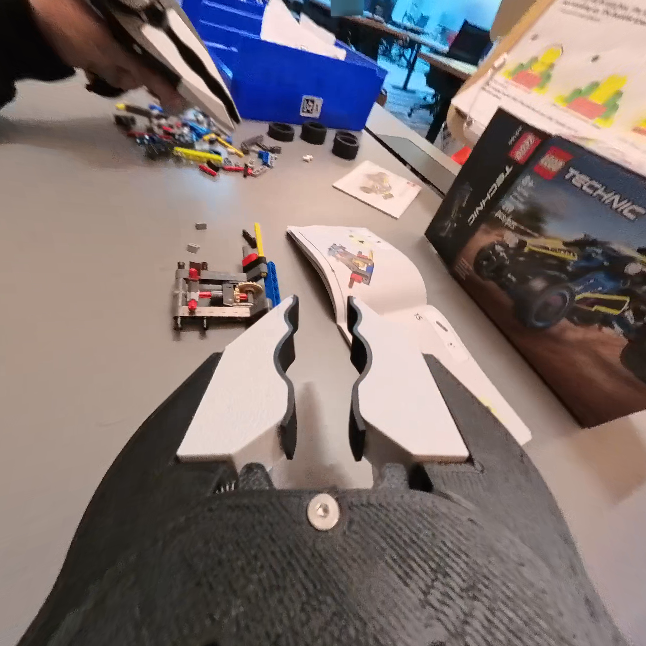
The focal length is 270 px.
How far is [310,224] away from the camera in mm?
311

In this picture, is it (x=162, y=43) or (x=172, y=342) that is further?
(x=162, y=43)

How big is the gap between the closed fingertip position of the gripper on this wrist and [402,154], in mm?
534

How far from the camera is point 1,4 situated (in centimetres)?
21.8

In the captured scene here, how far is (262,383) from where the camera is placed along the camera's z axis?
0.08 meters

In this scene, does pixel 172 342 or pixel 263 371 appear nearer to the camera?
pixel 263 371

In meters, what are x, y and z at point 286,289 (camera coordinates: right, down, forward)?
(-0.032, -0.030, 0.239)

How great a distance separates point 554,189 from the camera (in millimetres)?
215

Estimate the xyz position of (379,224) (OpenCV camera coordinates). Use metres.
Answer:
(0.072, -0.127, 0.349)

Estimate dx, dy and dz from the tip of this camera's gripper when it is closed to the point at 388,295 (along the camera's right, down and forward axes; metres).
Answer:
(0.059, -0.011, 0.095)

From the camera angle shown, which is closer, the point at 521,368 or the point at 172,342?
the point at 172,342

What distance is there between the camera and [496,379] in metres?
0.23

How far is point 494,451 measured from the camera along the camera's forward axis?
64 millimetres

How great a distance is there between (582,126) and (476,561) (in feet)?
1.39

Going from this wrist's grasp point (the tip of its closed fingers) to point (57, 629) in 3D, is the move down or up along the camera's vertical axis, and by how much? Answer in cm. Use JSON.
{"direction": "down", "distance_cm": 6.0}

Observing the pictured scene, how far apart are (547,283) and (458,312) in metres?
0.07

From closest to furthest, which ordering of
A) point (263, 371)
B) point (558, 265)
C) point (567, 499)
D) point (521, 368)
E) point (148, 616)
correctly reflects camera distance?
point (148, 616), point (263, 371), point (567, 499), point (558, 265), point (521, 368)

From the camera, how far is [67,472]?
129 mm

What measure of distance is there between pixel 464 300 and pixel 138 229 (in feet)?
1.06

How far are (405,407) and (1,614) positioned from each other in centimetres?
16.7

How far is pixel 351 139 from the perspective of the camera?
1.516ft

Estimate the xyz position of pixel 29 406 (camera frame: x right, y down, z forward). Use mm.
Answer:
(-153, 43, 141)

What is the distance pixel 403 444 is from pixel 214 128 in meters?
0.49

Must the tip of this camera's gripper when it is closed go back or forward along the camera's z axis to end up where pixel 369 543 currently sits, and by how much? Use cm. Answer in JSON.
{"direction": "back", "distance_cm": 10.7}

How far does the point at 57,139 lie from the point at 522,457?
463 mm

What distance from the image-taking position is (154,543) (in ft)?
0.15

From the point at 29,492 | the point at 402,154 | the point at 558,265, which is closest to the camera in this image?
the point at 29,492
